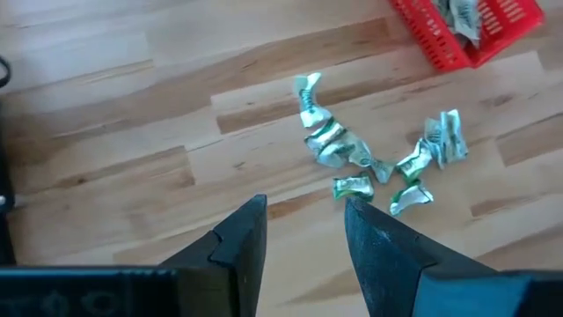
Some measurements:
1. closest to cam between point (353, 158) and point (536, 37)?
Point (353, 158)
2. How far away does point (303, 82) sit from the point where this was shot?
Around 0.324 m
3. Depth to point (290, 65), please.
Around 0.325 m
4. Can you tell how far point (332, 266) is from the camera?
Around 0.312 m
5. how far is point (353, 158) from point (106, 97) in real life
Around 0.268 m
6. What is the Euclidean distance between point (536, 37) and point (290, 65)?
Around 0.338 m
